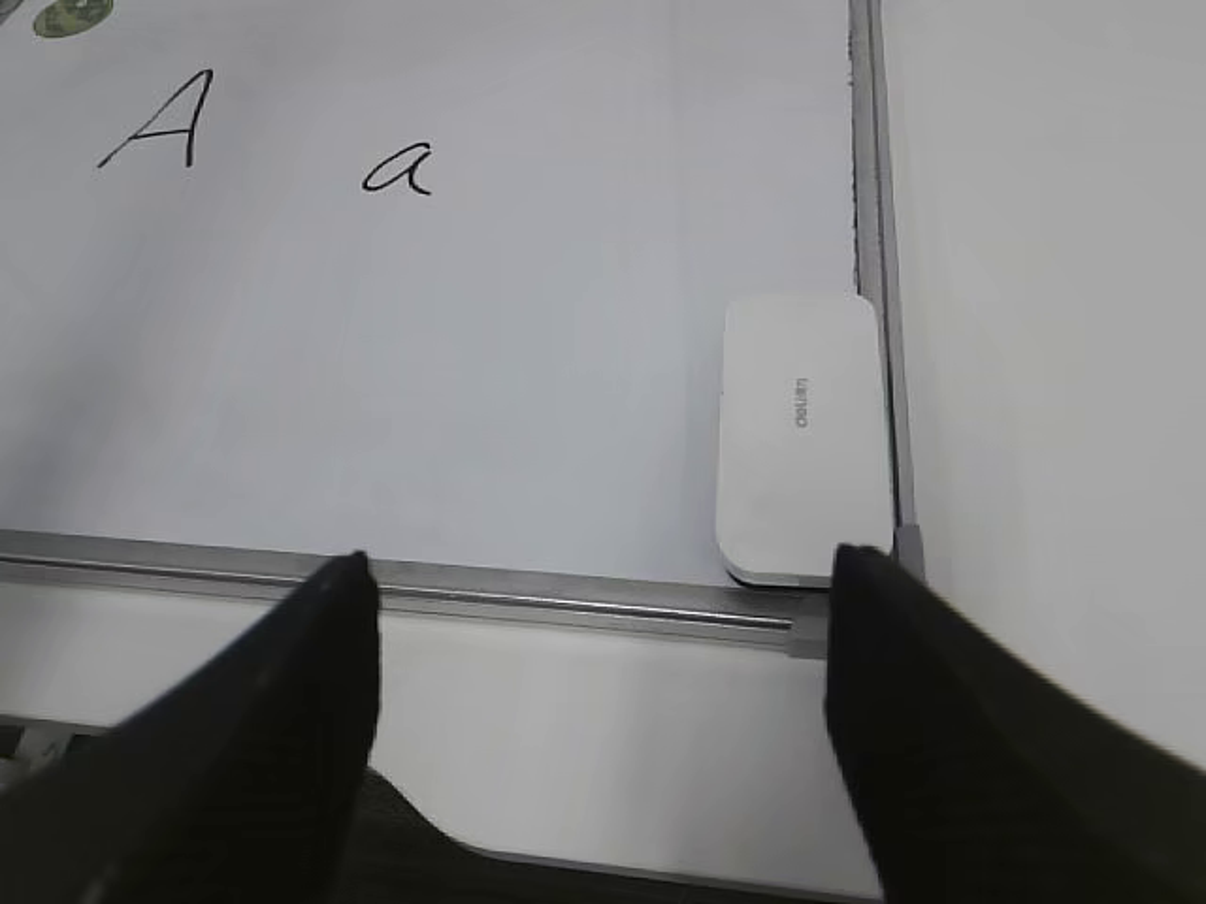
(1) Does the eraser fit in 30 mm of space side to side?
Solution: No
